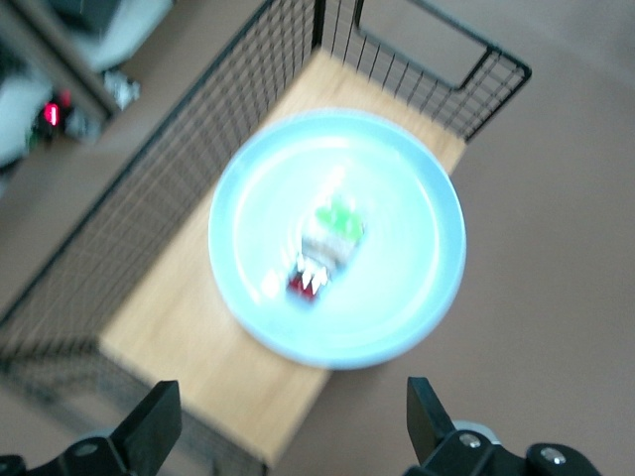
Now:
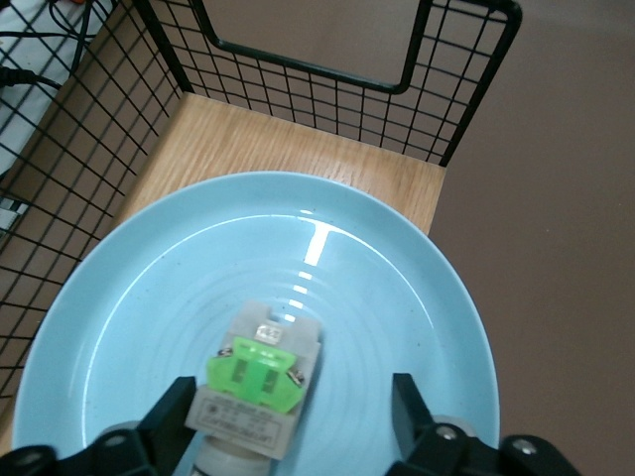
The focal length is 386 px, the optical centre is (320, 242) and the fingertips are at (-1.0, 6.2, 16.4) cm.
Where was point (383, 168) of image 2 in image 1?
[430, 134]
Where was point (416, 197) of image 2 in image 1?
[445, 158]
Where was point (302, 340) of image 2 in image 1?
[365, 212]
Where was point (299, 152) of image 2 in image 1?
[381, 110]
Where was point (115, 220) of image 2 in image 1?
[260, 123]
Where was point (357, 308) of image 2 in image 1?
[397, 208]
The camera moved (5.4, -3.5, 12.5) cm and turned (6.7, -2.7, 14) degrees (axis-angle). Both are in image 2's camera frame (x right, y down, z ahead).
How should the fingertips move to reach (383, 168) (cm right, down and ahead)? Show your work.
Same point in image 1: (430, 134)
Lens distortion: small
Corrected for the turn = (430, 134) rotated by (-6.7, 2.7, -14) degrees = (423, 155)
Parallax in x = 423 − 383 = 40 px
Pixels from centre = 423 − 320 = 103 px
Depth = (focal length × move right − pixels from centre × move ahead) / parallax = (386 × 5.4 − 103 × 12.5) / 40 = (2084.4 − 1287.5) / 40 = 796.9 / 40 = 19.9 cm
Right of the camera = (x − centre x) × depth / focal length = (383 − 320) × 19.9 / 386 = 3.2 cm
Down from the camera = (y − centre y) × depth / focal length = (168 − 242) × 19.9 / 386 = -3.8 cm
From the fingertips = (right, down, depth) − fingertips = (3.2, -3.8, 19.9) − (-1.0, 6.2, 16.4) = (4.2, -10.0, 3.5) cm
Is that point where the fingertips would close? no
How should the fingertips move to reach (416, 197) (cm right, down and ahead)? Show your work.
Same point in image 1: (445, 158)
Lens distortion: small
Corrected for the turn = (445, 158) rotated by (-6.7, 2.7, -14) degrees = (444, 173)
Parallax in x = 444 − 416 = 28 px
Pixels from centre = 444 − 320 = 124 px
Depth = (focal length × move right − pixels from centre × move ahead) / parallax = (386 × 5.4 − 124 × 12.5) / 28 = (2084.4 − 1550) / 28 = 534.4 / 28 = 19.1 cm
Right of the camera = (x − centre x) × depth / focal length = (416 − 320) × 19.1 / 386 = 4.8 cm
Down from the camera = (y − centre y) × depth / focal length = (197 − 242) × 19.1 / 386 = -2.2 cm
From the fingertips = (right, down, depth) − fingertips = (4.8, -2.2, 19.1) − (-1.0, 6.2, 16.4) = (5.8, -8.4, 2.7) cm
Is that point where the fingertips would close? no
